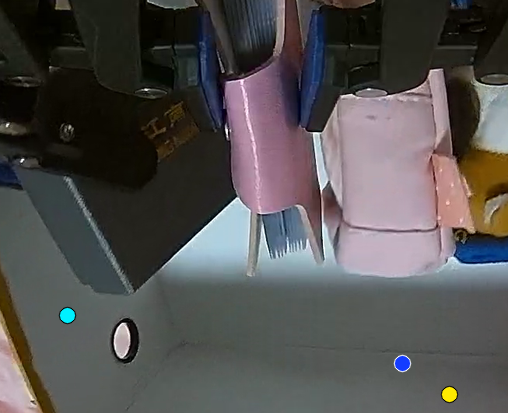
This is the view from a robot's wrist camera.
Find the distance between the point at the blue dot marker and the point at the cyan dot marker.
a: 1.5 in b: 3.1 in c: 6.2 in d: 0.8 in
c
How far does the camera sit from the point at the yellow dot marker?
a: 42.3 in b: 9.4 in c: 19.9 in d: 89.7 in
b
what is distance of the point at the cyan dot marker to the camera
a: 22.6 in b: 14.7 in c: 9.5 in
c
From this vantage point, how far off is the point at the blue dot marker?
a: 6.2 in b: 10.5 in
b
